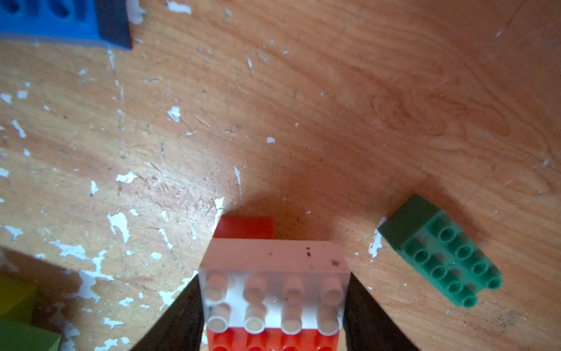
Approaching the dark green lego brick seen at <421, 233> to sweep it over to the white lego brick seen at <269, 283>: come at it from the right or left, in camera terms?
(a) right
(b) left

a

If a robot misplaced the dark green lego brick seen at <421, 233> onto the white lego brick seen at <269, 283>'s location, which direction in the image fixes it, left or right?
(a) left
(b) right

b

